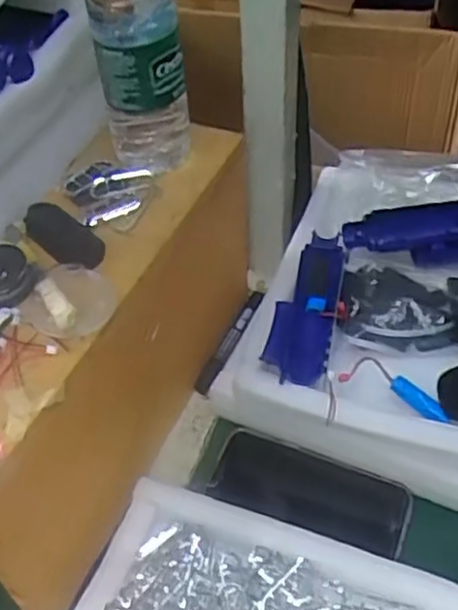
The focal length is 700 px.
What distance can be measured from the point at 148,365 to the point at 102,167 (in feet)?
0.55

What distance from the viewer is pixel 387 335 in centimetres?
60.2

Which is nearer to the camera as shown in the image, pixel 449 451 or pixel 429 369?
pixel 449 451

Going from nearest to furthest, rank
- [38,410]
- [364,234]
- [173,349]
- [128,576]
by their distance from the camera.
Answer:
[38,410], [128,576], [173,349], [364,234]

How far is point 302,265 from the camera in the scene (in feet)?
2.15

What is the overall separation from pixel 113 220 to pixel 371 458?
0.939 feet

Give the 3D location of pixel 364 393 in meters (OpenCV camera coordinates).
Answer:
(0.107, 0.070, 0.571)

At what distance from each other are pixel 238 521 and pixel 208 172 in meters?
0.28

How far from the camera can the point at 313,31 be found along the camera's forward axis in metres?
1.15

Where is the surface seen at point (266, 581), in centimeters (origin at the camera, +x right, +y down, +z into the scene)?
(2.7, 20.2, 52.6)

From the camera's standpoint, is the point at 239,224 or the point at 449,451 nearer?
the point at 449,451

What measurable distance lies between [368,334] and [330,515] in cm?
18.9

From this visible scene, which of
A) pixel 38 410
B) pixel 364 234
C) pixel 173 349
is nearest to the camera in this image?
pixel 38 410

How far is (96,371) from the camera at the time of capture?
47.6cm

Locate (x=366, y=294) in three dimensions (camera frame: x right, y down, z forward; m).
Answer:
(0.123, -0.010, 0.639)

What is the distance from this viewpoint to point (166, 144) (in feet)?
1.95

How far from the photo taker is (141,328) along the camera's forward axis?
533mm

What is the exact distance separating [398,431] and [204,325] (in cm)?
18.8

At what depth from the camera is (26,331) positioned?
468 millimetres

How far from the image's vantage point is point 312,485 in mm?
670

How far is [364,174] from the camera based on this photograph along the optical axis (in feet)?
2.37

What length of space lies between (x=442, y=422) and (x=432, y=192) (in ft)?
0.86

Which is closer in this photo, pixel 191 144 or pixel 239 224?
pixel 191 144
